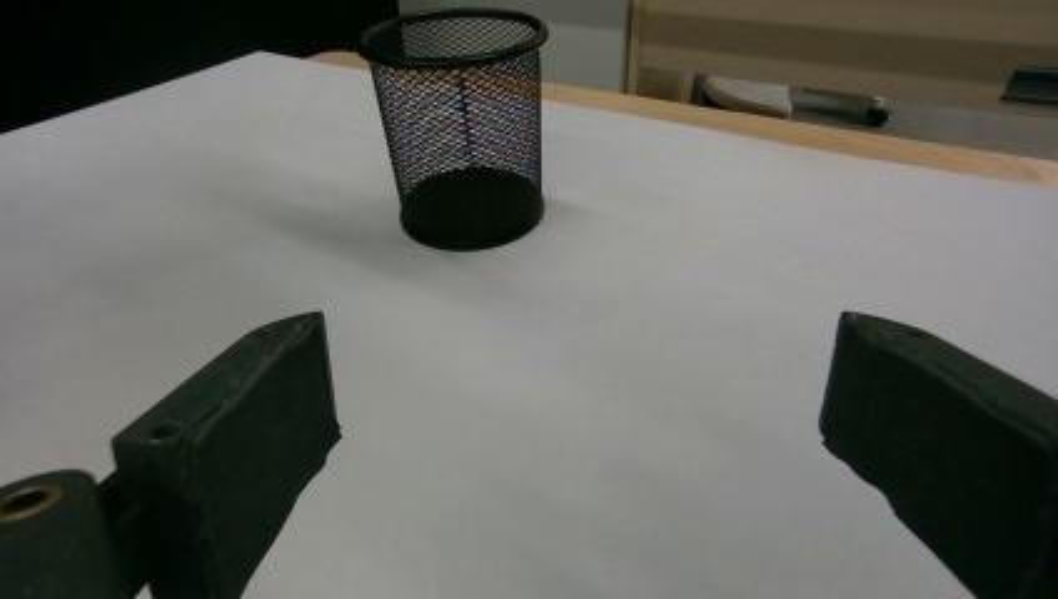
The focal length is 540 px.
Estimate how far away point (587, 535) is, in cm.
16.5
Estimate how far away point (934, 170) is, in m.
0.329
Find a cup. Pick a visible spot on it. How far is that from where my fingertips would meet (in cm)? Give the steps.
Where the fingertips would meet: at (570, 330), depth ≈ 11.2 cm
Cup: at (460, 128), depth ≈ 24.5 cm
Forward = object depth - fingertip depth = 24.5 - 11.2 = 13.3 cm
Right of the fingertips ≈ -3.9 cm
Down from the fingertips ≈ -8.3 cm
Total distance = √(forward² + right² + down²) = √(13.3² + (-3.9)² + (-8.3)²) = 16.2 cm
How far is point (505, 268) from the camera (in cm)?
27.2
